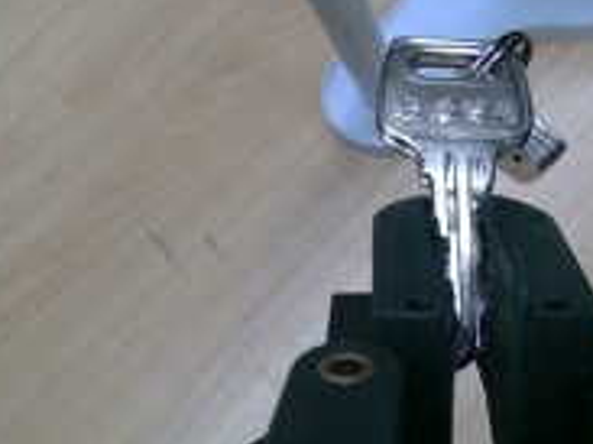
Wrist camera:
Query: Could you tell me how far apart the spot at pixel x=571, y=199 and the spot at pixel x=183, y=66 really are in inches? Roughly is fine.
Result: 8 inches
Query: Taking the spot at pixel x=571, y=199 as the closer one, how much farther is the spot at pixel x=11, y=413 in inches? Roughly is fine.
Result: 2 inches
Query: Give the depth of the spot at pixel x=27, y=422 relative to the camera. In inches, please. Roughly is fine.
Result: 14 inches
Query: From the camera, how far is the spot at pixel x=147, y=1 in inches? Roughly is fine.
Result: 15 inches
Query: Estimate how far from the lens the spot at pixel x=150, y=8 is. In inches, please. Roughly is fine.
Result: 15 inches
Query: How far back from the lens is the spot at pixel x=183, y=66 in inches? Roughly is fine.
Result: 15 inches
